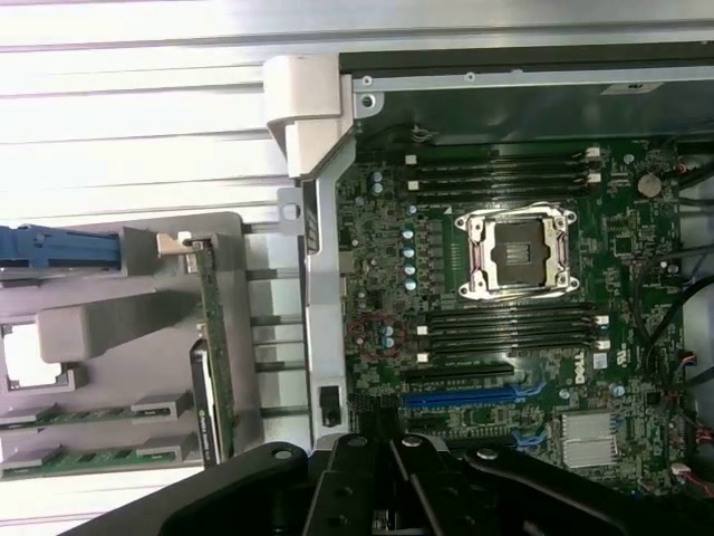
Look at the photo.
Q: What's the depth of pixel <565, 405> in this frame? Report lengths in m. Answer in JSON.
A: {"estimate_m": 0.369}
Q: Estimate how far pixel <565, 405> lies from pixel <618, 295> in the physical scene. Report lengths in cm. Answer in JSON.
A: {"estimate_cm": 10.4}
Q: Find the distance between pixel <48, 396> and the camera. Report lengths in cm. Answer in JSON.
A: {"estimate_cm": 36.5}
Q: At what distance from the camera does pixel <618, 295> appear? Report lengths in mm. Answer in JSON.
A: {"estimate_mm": 368}
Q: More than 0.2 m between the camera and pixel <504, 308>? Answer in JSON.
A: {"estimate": true}
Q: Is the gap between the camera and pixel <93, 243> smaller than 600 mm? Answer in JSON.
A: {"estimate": true}
